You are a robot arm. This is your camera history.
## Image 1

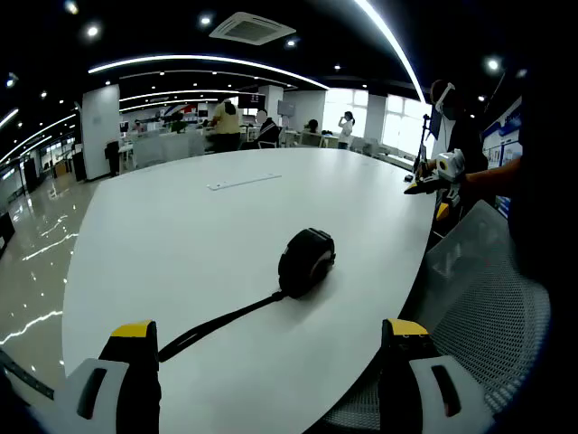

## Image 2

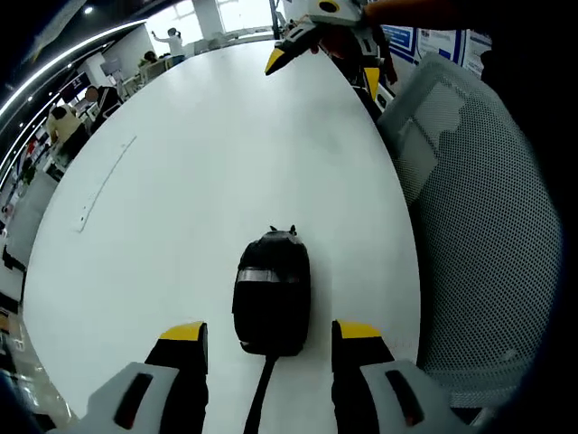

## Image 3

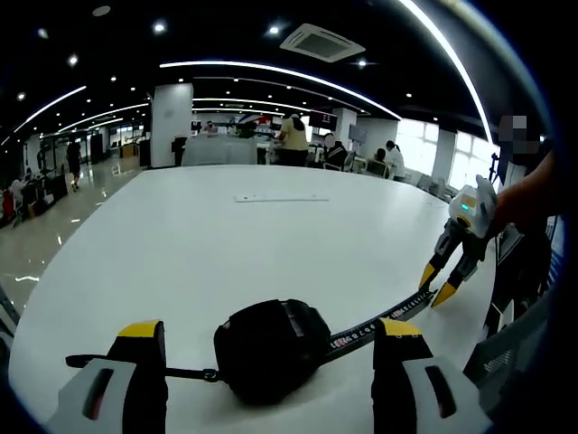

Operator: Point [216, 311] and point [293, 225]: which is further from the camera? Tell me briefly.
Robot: Farther: point [293, 225]
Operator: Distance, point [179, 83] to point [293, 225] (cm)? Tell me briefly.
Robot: ~534.2 centimetres
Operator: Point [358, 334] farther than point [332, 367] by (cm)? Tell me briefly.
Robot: Roughly 2.9 centimetres farther from the camera.
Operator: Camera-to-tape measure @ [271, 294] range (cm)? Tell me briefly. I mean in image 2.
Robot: Roughly 9.9 centimetres.
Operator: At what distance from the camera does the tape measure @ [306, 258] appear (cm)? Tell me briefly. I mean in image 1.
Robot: It's roughly 23.1 centimetres from the lens.
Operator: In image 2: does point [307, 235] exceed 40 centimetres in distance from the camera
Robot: no
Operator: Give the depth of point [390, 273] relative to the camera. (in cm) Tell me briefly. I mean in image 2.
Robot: Looks like 16.9 centimetres.
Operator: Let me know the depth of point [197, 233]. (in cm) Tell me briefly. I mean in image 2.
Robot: The depth is 21.5 centimetres.
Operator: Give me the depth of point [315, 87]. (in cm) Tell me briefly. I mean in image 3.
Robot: The depth is 413.7 centimetres.
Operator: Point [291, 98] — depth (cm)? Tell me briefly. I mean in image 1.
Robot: About 642.1 centimetres.
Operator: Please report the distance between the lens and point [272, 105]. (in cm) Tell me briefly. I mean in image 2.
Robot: About 33.0 centimetres from the camera.
